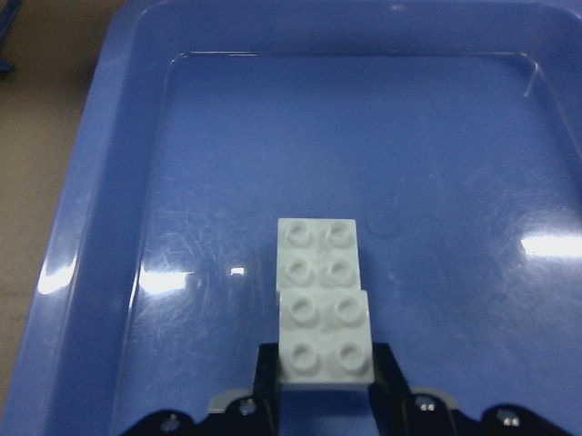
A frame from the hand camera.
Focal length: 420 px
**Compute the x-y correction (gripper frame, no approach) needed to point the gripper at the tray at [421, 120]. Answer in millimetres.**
It's 57 millimetres right and 105 millimetres up in the gripper's frame.

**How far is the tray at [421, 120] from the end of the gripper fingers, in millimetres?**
The fingertips are 142 millimetres from the tray.

